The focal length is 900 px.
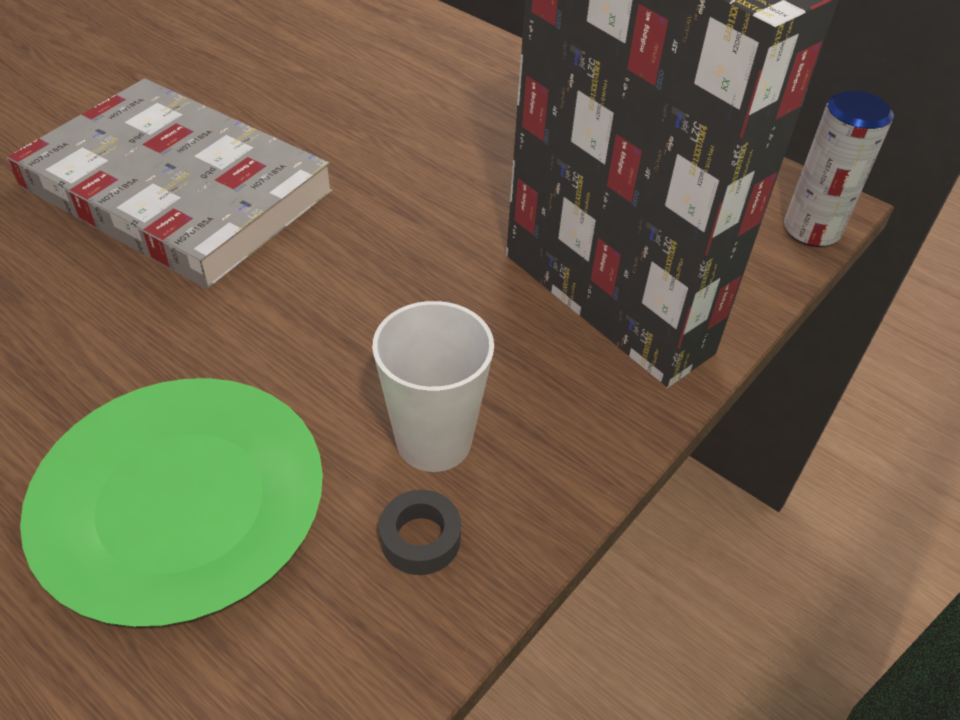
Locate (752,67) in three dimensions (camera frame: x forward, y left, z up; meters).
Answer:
(0.501, -0.152, 0.164)

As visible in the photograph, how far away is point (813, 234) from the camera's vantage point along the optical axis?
2.651 ft

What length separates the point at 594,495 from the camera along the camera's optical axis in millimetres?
634

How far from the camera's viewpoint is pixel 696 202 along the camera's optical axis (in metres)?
0.584

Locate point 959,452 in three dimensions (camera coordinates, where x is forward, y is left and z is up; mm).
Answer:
(1733, -928, -179)

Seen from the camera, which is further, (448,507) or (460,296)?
(460,296)

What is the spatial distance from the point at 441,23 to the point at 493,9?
363 mm

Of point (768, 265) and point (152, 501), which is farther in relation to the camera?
point (768, 265)

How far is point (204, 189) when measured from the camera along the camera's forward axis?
2.610 feet

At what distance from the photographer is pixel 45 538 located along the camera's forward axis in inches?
22.87

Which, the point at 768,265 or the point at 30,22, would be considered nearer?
the point at 768,265

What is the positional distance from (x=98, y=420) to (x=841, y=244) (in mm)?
651

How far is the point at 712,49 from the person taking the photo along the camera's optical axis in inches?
20.34

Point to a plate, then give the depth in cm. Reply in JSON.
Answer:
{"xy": [171, 502], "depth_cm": 61.4}

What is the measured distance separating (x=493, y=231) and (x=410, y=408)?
0.290 meters

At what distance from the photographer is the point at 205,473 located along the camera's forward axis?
631 mm

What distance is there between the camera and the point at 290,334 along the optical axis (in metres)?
0.727

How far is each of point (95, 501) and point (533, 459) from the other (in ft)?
1.002
